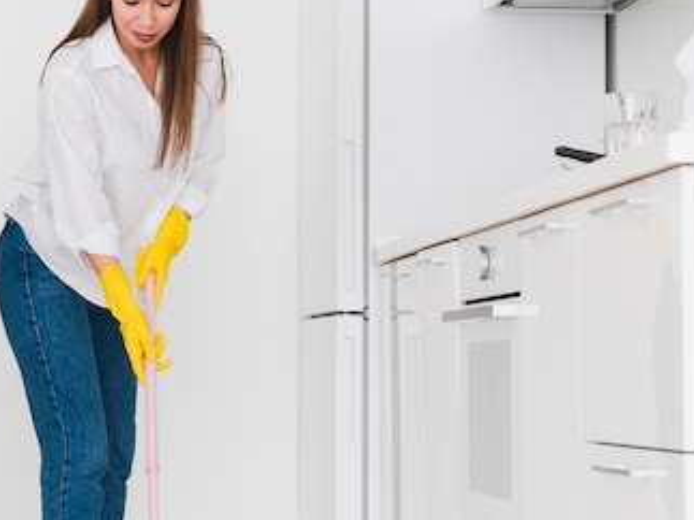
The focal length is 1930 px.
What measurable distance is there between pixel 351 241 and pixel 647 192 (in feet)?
6.40

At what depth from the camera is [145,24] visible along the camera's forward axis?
363 cm

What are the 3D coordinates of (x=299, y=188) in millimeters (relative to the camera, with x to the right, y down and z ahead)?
(-117, -179, 4850)

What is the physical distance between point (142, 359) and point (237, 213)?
1414mm

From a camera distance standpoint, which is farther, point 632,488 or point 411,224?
point 411,224

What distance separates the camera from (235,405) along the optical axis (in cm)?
483

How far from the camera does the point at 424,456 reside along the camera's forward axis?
3749mm

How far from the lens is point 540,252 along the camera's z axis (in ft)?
9.33

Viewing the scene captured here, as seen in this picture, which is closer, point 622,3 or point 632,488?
point 632,488

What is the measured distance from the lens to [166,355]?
477 cm

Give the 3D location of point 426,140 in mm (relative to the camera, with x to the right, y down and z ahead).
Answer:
(173, -260, 4219)

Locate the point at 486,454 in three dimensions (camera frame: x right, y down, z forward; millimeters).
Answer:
(230, 321, 3178)

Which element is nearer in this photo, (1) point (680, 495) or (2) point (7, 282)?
(1) point (680, 495)

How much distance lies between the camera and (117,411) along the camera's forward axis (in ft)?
12.9

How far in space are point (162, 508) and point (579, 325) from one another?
2.33 meters

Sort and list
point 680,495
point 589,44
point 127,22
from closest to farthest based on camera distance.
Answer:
point 680,495
point 127,22
point 589,44

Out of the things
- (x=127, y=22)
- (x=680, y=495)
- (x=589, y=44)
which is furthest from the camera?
(x=589, y=44)

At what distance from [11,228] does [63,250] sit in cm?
14

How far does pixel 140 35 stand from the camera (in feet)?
12.0

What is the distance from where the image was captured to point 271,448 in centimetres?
483

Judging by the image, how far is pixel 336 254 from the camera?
423 cm

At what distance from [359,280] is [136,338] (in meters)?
0.87

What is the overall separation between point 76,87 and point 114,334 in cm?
54
